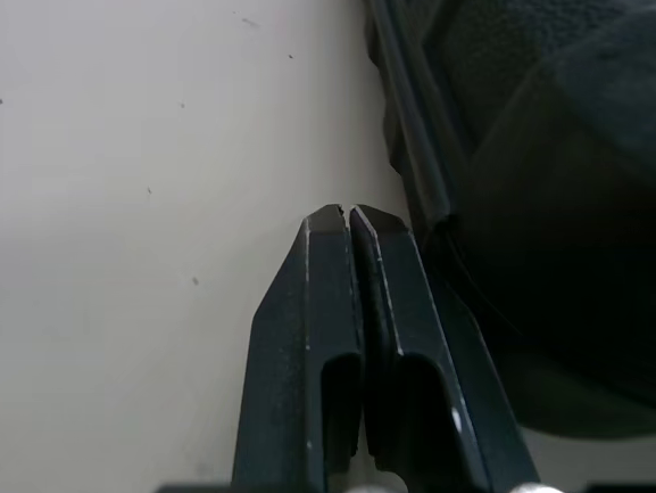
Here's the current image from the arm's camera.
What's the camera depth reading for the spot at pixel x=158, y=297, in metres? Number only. 0.097
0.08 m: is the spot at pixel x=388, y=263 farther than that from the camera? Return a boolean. false
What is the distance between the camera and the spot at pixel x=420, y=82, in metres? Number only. 0.086
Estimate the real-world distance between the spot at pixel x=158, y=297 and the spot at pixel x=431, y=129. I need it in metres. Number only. 0.066
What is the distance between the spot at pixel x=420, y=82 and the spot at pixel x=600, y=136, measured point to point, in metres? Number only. 0.035
